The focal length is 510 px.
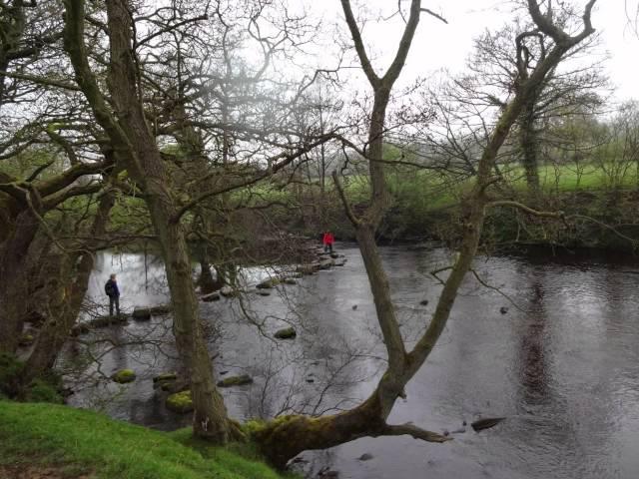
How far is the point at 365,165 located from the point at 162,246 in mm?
3963

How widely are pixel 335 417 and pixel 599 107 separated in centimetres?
2292

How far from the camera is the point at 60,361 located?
49.6ft

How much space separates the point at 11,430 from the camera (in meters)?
6.34

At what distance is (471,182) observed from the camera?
2584 cm

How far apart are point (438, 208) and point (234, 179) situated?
24349 millimetres

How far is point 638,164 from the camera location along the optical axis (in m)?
28.2

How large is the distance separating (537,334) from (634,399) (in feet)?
14.1

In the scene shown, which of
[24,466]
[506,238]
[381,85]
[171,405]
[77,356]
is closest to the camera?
[24,466]

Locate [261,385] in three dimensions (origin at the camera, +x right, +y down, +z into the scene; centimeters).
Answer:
(-152, 380, 1328)

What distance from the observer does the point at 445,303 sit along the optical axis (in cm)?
722

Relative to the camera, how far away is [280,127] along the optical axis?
816 cm

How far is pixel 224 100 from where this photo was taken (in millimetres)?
8594

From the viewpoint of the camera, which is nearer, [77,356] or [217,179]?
[217,179]

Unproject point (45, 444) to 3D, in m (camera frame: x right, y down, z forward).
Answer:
(-3.24, 2.43, 6.05)

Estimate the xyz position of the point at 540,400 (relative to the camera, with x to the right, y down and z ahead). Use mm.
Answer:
(5101, 3719, 11789)

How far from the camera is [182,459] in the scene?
6328 millimetres

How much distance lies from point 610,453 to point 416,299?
1083 centimetres

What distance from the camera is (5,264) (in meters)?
9.24

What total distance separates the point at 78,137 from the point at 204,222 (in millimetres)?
2846

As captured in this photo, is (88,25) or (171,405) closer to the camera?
(88,25)

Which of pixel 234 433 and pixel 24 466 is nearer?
pixel 24 466

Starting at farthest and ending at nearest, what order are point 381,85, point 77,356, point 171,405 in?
1. point 77,356
2. point 171,405
3. point 381,85
